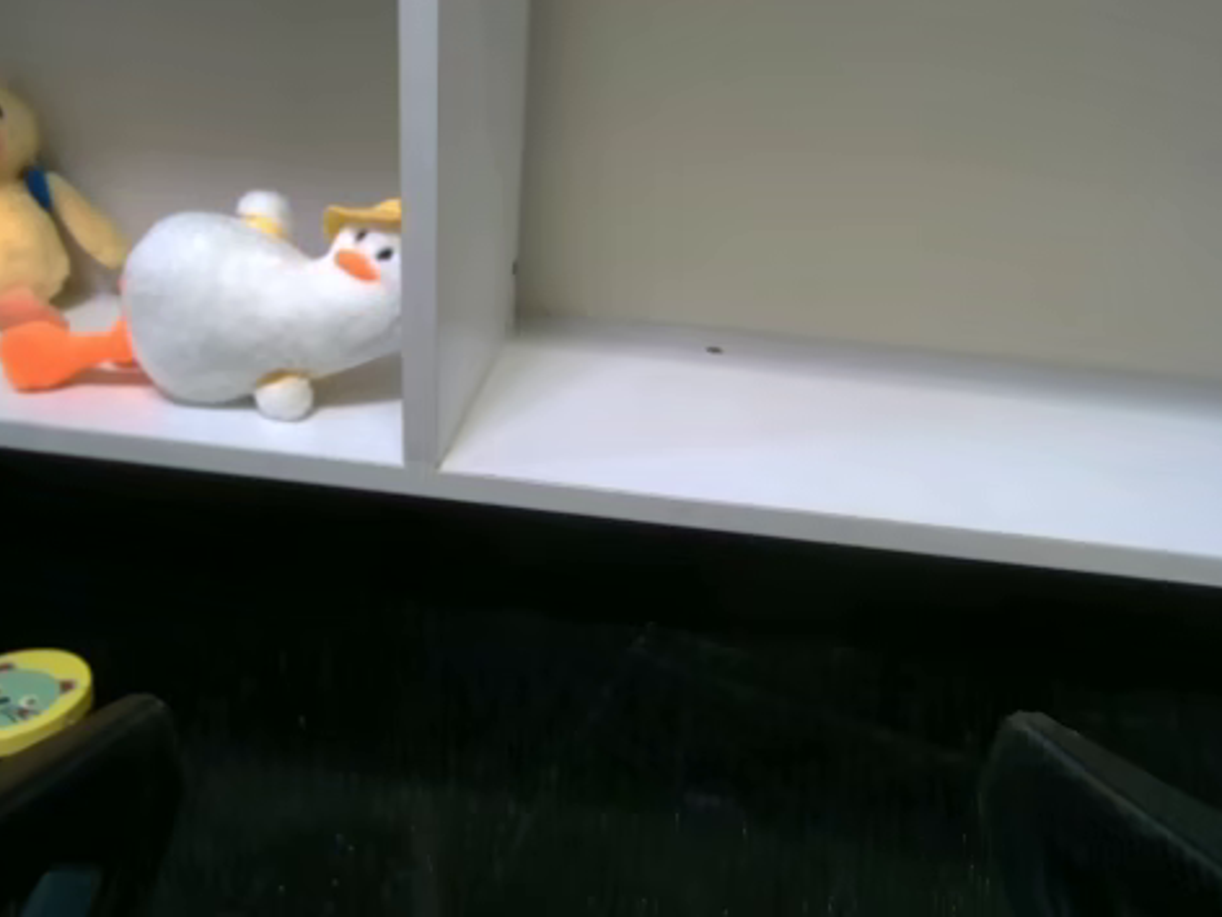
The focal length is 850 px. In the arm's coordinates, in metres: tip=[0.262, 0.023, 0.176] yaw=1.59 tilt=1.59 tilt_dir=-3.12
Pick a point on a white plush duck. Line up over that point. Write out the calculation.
White plush duck: at (255, 304)
Going straight down, the gripper lands: below the image
Gap right in the image ~ -0.127 m
Gap up in the image ~ 0.229 m
Image right, in the arm's axes = (cos(yaw), sin(yaw)) = (cos(1.59), sin(1.59)) = (-0.019, 1.000)
Image up, in the arm's axes = (-sin(yaw), cos(yaw)) = (-1.000, -0.019)
Move = gap right * image right + gap up * image up = -0.127 * (-0.019, 1.000) + 0.229 * (-1.000, -0.019) = (-0.227, -0.131) m
Goal = tip + move = (0.262, 0.023) + (-0.227, -0.131) = (0.035, -0.108) m
Distance to move = sqrt((-0.227)**2 + (-0.131)**2) = 0.262 m
Lined up to begin with (within 0.02 m)? 0.262 >= 0.02, so no
